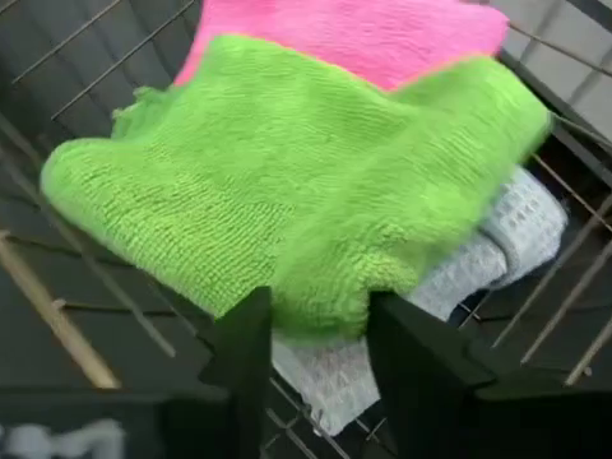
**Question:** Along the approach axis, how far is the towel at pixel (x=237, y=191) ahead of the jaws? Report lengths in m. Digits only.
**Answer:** 0.04

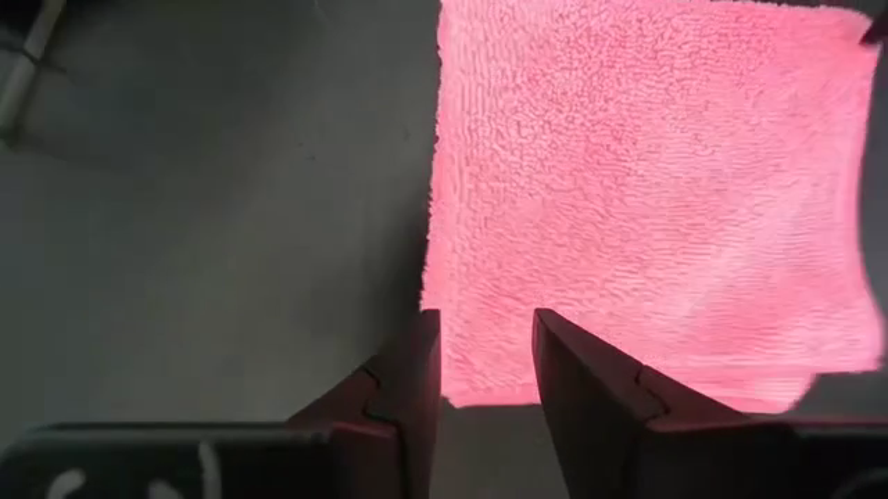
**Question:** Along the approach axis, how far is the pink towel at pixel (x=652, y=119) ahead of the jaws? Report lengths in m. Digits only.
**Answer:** 0.08

